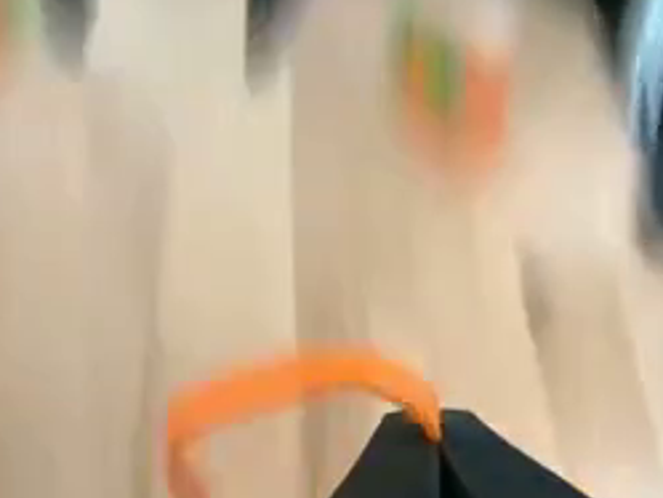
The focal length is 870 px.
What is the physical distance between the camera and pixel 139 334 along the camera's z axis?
262mm

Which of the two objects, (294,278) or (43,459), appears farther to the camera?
(294,278)

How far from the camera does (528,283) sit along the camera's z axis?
0.343 m

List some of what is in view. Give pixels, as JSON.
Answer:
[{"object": "orange band", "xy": [259, 403]}]

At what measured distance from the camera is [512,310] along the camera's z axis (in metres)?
0.330

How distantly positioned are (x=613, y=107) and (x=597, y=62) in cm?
3.9

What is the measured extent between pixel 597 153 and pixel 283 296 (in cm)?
20.8

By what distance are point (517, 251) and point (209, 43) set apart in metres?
0.154

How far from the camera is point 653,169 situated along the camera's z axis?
43.4 centimetres

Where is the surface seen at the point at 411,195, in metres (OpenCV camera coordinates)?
(0.032, -0.021, 0.352)

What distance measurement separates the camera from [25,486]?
0.718 feet

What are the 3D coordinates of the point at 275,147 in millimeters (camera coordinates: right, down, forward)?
(-22, -39, 340)

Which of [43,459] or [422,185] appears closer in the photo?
[43,459]

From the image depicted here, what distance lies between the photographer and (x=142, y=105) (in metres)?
0.328

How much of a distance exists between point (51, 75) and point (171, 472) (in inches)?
6.34

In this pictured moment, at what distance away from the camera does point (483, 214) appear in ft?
1.186

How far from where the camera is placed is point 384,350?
29.3 centimetres
